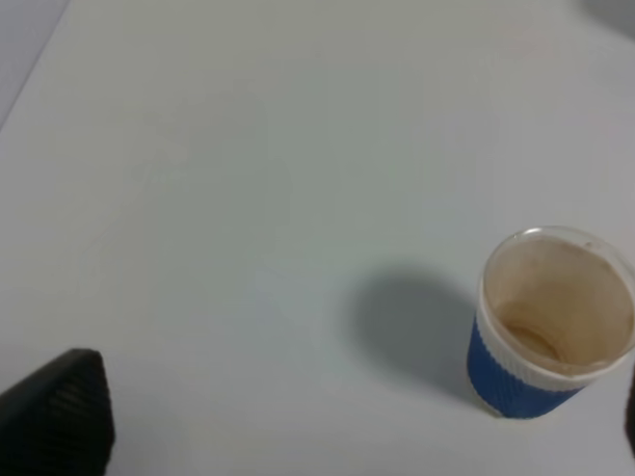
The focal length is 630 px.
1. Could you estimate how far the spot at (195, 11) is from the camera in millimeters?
609
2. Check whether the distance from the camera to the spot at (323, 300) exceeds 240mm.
Yes.
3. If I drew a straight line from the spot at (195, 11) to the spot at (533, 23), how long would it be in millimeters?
318
